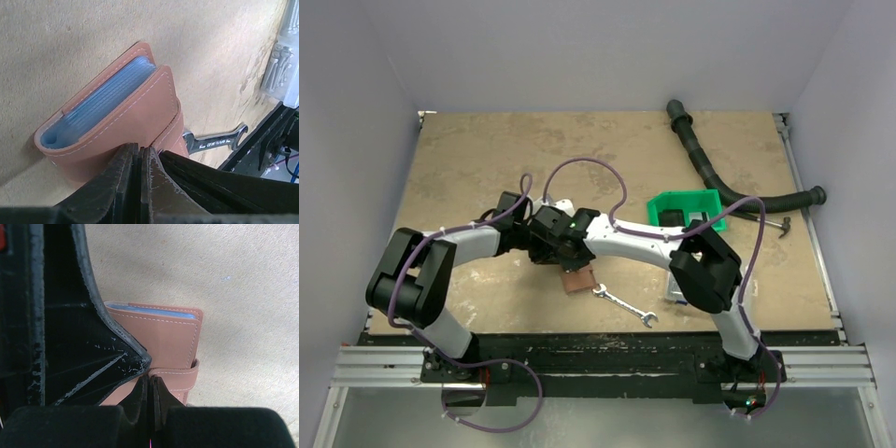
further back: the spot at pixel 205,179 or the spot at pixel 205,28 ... the spot at pixel 205,28
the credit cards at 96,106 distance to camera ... 14 centimeters
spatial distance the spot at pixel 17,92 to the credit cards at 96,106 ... 4 centimeters
